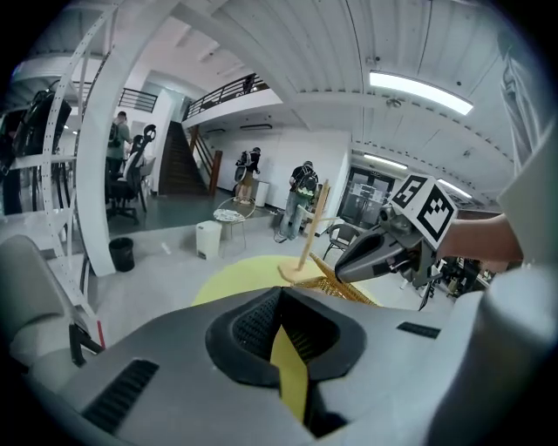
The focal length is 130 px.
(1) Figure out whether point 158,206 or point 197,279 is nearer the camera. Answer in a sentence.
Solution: Point 197,279 is in front.
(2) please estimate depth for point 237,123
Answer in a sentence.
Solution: It's about 3.79m away.
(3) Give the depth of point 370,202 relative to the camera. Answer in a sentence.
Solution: The depth is 4.67m.
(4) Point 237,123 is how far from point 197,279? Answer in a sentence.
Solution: They're about 4.83m apart.
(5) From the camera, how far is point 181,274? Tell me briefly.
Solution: Maybe 1.11m.
